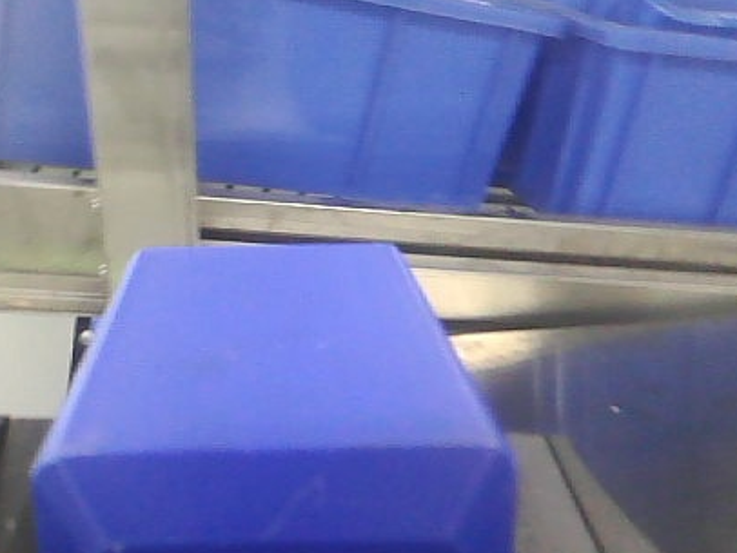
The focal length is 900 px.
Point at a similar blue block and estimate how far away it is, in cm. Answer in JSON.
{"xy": [273, 425], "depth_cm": 7.9}
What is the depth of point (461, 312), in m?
0.676
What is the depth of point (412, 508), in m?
0.073
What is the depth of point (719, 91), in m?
0.698
